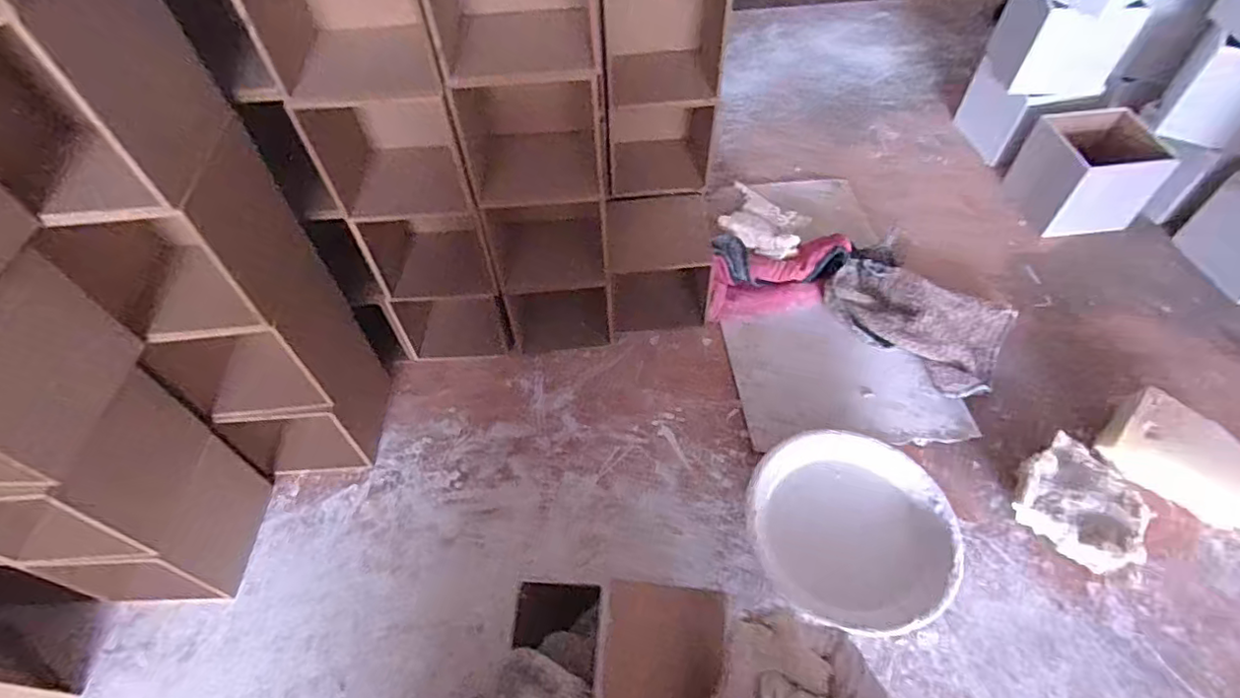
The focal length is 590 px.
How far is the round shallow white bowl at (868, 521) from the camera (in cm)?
52.3
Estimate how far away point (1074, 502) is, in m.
0.52
